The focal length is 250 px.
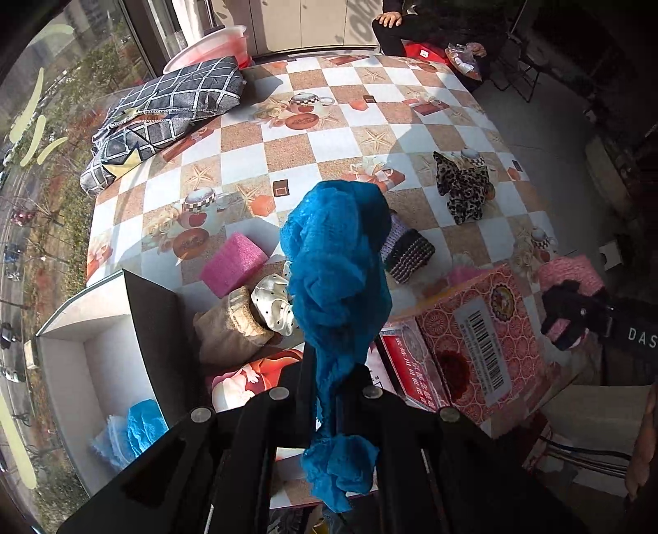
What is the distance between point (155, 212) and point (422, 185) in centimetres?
38.2

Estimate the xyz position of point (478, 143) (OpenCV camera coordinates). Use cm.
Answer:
(27.9, -24.8, 34.2)

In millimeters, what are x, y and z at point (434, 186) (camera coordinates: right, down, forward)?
(158, -133, 315)

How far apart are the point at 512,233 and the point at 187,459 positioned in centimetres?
43.0

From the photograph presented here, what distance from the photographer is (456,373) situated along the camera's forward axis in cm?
11.5

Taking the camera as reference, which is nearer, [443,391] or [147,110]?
[443,391]

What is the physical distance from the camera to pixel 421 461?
48 millimetres

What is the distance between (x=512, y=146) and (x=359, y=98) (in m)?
1.434

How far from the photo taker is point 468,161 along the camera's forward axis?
0.331 meters

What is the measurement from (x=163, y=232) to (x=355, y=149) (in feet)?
0.959

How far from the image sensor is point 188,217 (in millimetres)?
295

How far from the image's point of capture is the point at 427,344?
120 millimetres

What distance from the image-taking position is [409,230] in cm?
25.1

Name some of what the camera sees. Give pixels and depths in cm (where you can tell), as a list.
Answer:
- folded checked blanket (172, 106): 26.1 cm
- pink foam block (235, 263): 26.0 cm
- white dotted cloth (276, 304): 23.7 cm
- blue crinkled scarf (337, 267): 7.0 cm
- white open box (82, 361)
- seated person (432, 29)

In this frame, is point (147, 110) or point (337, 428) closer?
point (337, 428)

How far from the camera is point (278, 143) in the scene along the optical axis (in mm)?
326

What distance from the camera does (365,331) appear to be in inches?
3.67

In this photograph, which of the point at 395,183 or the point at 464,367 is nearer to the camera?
the point at 464,367
